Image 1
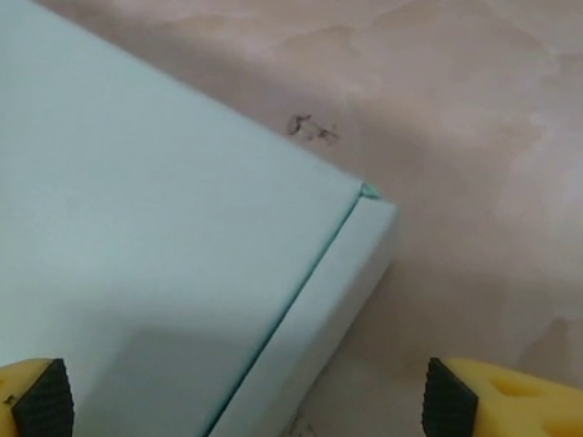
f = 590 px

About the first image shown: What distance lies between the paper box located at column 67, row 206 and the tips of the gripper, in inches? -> Approximately 1.9 inches.
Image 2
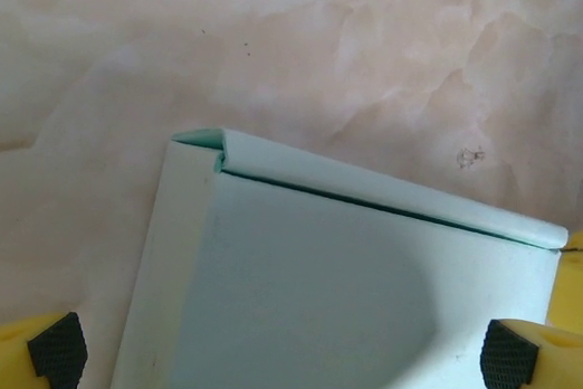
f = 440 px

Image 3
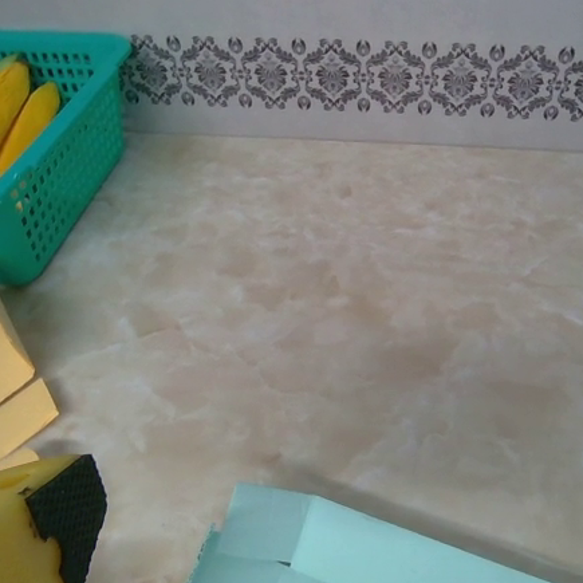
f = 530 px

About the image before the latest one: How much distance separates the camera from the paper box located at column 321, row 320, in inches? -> Approximately 3.4 inches.
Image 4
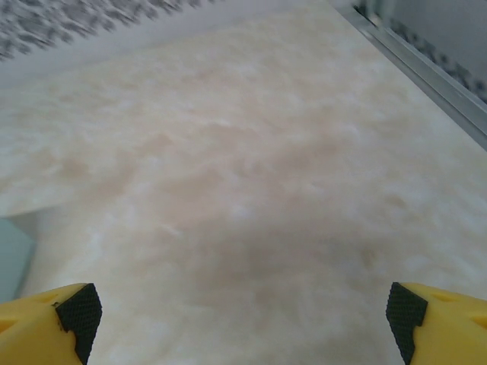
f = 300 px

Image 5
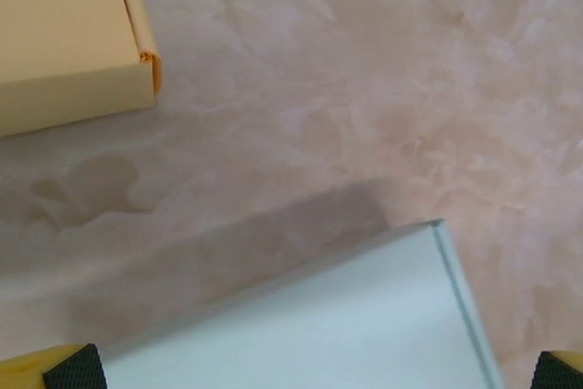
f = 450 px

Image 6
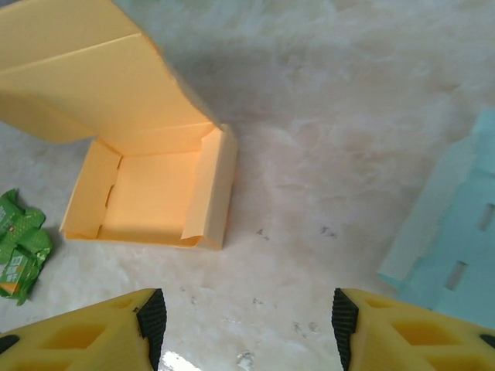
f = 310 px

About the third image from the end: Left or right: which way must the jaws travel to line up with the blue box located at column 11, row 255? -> Left.
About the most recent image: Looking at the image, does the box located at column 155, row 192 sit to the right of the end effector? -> No.
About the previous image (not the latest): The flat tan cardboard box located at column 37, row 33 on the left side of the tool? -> Yes.
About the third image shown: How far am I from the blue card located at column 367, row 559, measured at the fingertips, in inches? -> Approximately 8.1 inches.
